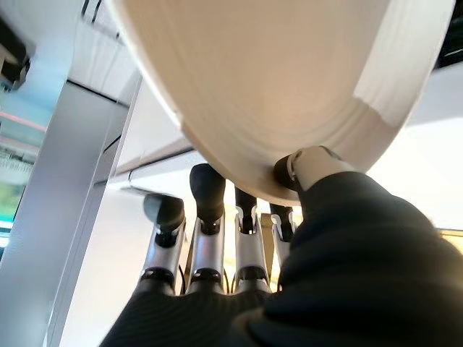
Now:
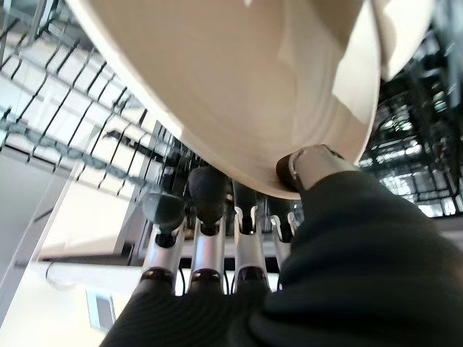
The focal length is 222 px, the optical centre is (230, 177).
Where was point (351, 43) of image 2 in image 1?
out of view
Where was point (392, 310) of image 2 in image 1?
on the gripper
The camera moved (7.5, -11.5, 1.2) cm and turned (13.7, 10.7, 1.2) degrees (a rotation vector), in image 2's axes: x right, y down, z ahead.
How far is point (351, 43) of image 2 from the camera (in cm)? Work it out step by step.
Same point in image 1: out of view, so can't triangulate
Depth by eye ≈ 15.4 cm
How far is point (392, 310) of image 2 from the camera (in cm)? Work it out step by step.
Same point in image 1: it moves with the camera, so can't triangulate
Depth by eye ≈ 4.1 cm
